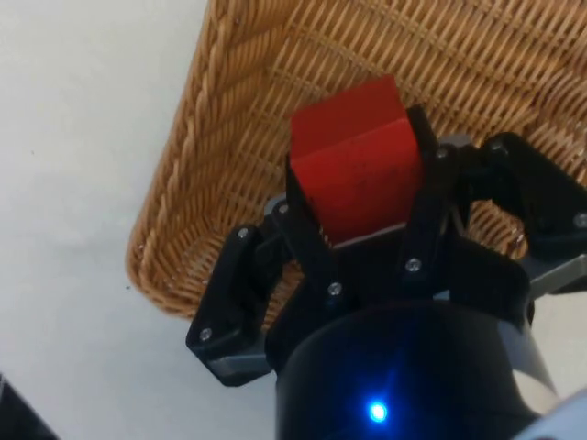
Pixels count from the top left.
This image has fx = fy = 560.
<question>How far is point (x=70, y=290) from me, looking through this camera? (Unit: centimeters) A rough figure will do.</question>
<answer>42cm.</answer>
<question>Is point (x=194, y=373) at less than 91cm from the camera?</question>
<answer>Yes.</answer>
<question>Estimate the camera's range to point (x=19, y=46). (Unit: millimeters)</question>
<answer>319mm.</answer>
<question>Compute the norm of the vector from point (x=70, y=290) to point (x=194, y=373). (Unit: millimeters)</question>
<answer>117mm.</answer>
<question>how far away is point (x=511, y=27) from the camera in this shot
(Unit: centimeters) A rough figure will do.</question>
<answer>27cm.</answer>
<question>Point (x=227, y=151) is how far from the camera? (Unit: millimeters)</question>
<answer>318mm.</answer>
